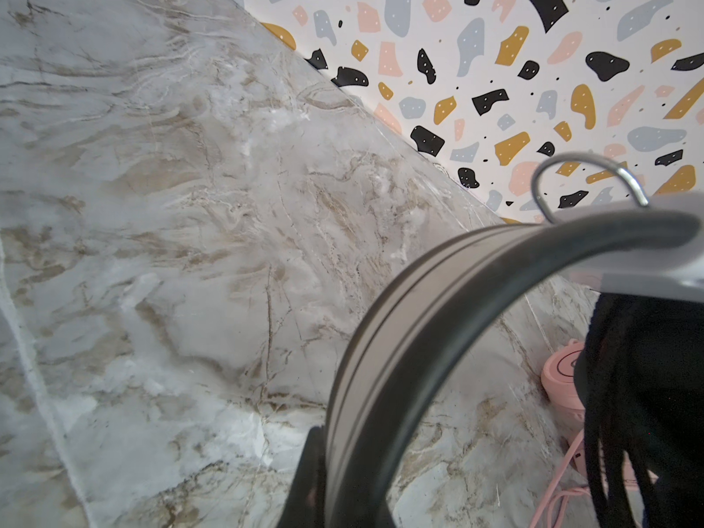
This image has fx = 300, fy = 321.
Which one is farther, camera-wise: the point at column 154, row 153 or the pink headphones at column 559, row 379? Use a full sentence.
Of the point at column 154, row 153 and the pink headphones at column 559, row 379, the camera is farther from the pink headphones at column 559, row 379.
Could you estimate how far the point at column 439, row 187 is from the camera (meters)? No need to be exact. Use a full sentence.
From the look of it, the point at column 439, row 187 is 0.47 m from the camera.
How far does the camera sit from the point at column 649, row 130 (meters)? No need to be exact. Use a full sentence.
The point at column 649, row 130 is at a depth of 0.43 m.
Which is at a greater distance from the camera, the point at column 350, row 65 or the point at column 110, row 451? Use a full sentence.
Out of the point at column 350, row 65 and the point at column 110, row 451, the one further from the camera is the point at column 350, row 65.
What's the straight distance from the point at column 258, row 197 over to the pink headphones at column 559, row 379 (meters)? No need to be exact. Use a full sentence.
The pink headphones at column 559, row 379 lie at a distance from the point at column 258, row 197 of about 0.41 m.
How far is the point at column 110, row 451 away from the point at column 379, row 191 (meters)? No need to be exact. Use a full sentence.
The point at column 379, row 191 lies at a distance from the point at column 110, row 451 of about 0.34 m.
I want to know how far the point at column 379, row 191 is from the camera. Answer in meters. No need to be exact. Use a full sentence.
Along the camera's viewing axis, the point at column 379, row 191 is 0.38 m out.
